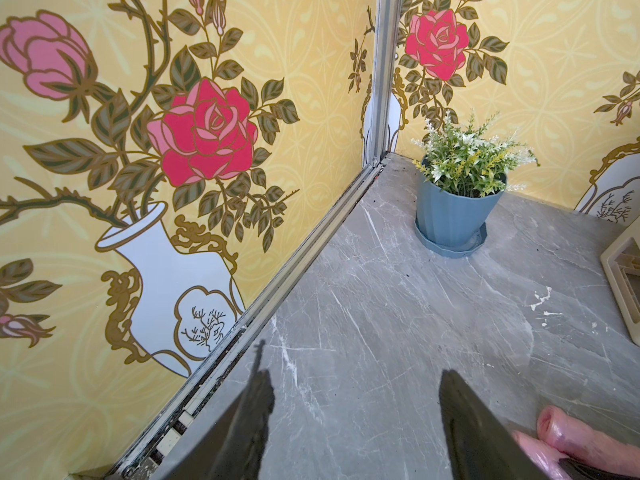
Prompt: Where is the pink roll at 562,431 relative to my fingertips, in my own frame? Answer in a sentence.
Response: The move that takes the tool tip to the pink roll at 562,431, in its own frame, is 22 cm right, 22 cm down and 10 cm forward.

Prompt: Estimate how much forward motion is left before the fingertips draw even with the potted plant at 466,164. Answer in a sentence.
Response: For the fingertips to be even with the potted plant at 466,164, the arm must advance 31 cm.

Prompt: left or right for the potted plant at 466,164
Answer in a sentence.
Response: The potted plant at 466,164 is positioned to the gripper's right.

